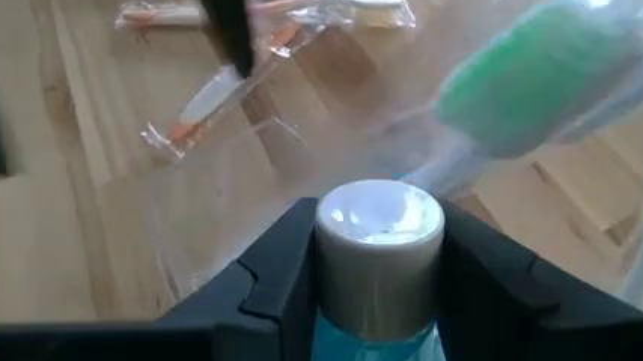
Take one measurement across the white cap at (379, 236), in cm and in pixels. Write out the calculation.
Real size ≈ 2.8 cm
Edge pixels: (379, 181), (379, 340)
Apparent size = 340 - 181 = 159 px
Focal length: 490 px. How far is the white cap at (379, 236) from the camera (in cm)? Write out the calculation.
Depth = focal length × real size / apparent size = 490 × 2.8 / 159 = 8.6 cm
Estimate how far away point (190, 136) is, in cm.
26.6
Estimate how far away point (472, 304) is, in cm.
7.3
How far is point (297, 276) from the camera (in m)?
0.069
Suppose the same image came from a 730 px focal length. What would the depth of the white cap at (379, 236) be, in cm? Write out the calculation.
Depth = focal length × real size / apparent size = 730 × 2.8 / 159 = 12.9 cm
